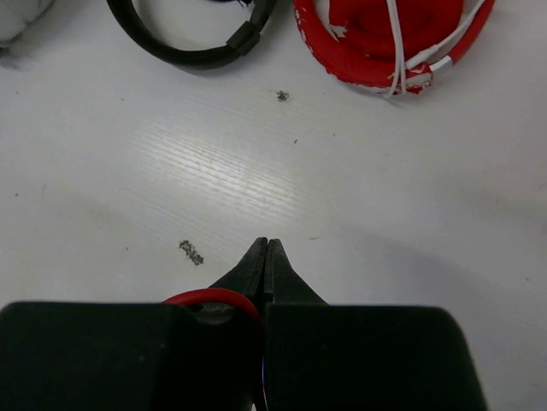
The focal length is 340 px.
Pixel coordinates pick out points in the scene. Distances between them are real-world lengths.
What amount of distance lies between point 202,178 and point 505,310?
0.285 meters

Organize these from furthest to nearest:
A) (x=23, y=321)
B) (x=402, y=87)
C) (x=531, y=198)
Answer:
(x=531, y=198)
(x=402, y=87)
(x=23, y=321)

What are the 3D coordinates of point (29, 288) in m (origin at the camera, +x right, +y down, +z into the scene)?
(-0.265, 0.090, 0.350)

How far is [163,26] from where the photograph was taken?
1.050 feet

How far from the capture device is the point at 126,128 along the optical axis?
329 millimetres

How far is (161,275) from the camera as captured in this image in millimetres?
325

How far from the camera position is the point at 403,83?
9.57 inches

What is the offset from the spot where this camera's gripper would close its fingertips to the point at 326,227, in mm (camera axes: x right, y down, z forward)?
(46, 2, 149)

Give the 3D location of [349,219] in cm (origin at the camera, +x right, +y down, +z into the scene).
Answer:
(6.0, 1.4, 29.4)

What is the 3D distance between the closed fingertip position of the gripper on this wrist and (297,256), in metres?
0.157

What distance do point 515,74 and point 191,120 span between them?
0.924ft

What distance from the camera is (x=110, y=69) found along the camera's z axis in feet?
1.087

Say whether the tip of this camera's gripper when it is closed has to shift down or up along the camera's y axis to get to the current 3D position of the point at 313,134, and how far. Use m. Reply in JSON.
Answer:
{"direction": "up", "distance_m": 0.080}

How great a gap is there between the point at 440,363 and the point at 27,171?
0.427 meters

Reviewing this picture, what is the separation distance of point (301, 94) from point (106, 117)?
19.6 cm

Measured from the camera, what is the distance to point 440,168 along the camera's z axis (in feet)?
0.922

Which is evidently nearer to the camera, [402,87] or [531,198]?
[402,87]

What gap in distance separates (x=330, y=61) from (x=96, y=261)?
292mm

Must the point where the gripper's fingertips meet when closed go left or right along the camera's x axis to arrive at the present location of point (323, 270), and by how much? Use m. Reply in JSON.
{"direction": "right", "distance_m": 0.044}

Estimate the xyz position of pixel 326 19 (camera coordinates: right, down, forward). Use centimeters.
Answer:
(3.8, -15.1, 27.4)

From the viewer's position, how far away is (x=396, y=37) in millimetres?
220

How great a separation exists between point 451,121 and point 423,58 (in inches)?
2.78

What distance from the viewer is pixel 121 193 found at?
1.085 feet

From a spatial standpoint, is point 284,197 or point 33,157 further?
point 33,157

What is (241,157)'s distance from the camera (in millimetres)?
310

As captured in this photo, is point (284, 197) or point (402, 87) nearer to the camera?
point (402, 87)

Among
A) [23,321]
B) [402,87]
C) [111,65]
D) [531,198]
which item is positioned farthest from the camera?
[111,65]
